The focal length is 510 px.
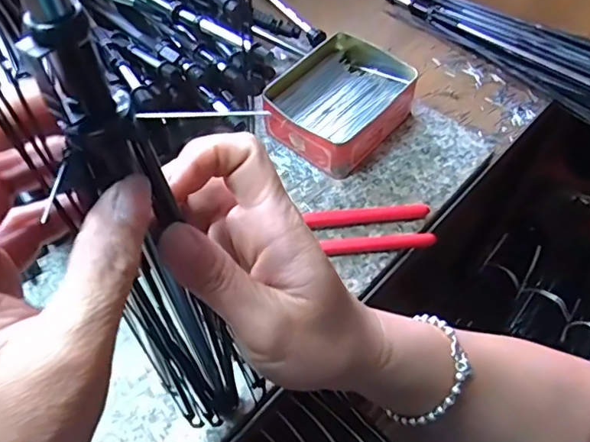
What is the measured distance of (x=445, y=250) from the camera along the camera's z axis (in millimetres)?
1026

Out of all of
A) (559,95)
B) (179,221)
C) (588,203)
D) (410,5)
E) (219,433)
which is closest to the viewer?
(179,221)

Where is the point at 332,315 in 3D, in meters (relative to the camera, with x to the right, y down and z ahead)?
(0.015, 0.038, 0.205)

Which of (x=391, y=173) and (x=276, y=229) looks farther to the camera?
(x=391, y=173)

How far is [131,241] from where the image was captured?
15.2 cm

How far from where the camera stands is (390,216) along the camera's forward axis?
437 mm

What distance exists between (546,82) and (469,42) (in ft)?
0.311

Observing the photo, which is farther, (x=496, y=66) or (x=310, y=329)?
(x=496, y=66)

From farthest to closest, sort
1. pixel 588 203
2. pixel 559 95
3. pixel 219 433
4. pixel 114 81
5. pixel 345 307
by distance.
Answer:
pixel 588 203 → pixel 559 95 → pixel 114 81 → pixel 219 433 → pixel 345 307

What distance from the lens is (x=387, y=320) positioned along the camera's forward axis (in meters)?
0.245

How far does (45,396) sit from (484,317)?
989 mm

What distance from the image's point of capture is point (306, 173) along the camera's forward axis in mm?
469

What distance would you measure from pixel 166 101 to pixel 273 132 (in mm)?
101

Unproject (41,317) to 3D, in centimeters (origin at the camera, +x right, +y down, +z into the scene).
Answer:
(-6.8, 2.6, 13.7)

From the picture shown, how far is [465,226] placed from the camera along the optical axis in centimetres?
103.0

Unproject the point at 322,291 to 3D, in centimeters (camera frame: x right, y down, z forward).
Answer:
(1.1, 2.8, 20.2)

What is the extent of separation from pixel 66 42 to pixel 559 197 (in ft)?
4.656

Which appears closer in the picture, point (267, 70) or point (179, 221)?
point (179, 221)

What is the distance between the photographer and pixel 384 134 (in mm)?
472

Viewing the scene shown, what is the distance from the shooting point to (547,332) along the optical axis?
39.56 inches

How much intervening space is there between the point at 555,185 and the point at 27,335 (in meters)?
1.394

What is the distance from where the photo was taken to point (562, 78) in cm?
50.7

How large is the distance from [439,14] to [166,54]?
32.8 cm
